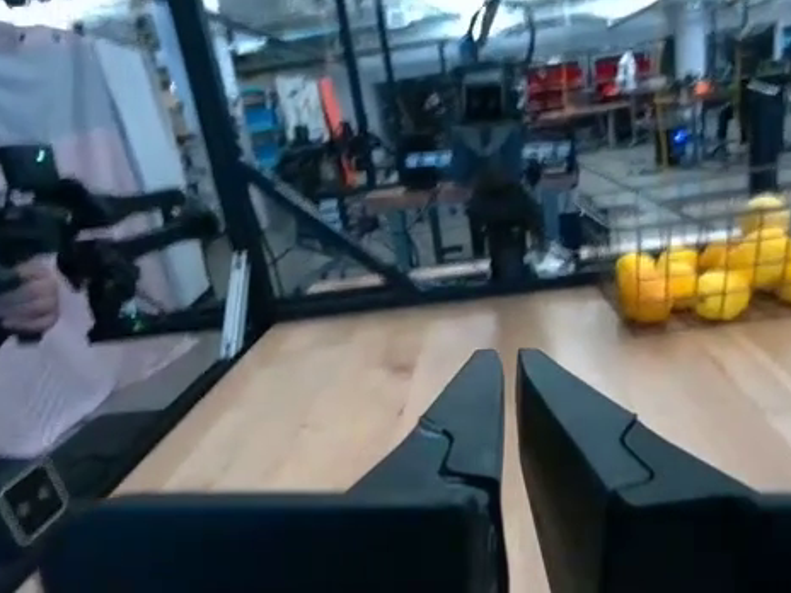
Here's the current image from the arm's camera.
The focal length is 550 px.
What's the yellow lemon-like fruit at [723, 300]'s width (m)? About 0.051 m.
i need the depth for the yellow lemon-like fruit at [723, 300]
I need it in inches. About 22.1 in.
